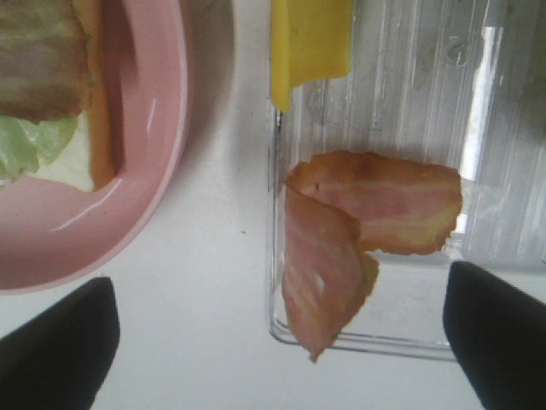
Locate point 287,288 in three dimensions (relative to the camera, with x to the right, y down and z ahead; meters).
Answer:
(0.005, 0.033, 0.143)

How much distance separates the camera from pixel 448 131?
0.175m

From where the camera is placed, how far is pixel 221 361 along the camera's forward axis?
241 millimetres

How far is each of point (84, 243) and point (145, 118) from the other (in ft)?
0.216

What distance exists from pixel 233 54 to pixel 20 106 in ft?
0.272

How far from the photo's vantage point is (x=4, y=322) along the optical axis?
24.2 cm

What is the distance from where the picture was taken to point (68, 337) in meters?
0.095

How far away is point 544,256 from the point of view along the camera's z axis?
0.611ft

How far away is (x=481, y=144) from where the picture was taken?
17.5 cm

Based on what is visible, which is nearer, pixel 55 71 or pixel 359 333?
pixel 55 71

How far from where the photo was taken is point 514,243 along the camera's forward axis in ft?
0.609

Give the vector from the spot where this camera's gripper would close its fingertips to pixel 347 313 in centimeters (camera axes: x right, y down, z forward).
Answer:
(2.1, 0.4, 0.0)

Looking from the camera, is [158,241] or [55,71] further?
[158,241]

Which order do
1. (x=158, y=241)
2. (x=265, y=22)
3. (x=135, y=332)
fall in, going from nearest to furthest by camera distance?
(x=265, y=22)
(x=158, y=241)
(x=135, y=332)

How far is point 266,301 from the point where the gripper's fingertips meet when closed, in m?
0.108

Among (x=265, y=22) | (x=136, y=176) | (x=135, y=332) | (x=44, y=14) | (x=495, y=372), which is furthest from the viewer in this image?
(x=135, y=332)

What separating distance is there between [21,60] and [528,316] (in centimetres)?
17.0

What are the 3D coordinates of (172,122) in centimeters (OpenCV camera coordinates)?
(-4.2, -2.8, 18.2)

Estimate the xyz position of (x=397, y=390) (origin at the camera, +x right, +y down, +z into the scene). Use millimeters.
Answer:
(68, 109, 234)

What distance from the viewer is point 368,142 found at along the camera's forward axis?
179 millimetres

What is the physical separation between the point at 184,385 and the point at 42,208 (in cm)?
12.7

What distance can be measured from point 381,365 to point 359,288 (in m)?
0.135

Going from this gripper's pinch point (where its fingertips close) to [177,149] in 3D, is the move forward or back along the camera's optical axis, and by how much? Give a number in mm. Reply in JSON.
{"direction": "forward", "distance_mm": 46}

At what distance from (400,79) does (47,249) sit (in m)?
0.177

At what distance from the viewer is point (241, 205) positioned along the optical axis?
8.16 inches

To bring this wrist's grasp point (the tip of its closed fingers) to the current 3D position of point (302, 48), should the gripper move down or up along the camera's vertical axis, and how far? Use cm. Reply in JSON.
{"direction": "up", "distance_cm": 7.8}
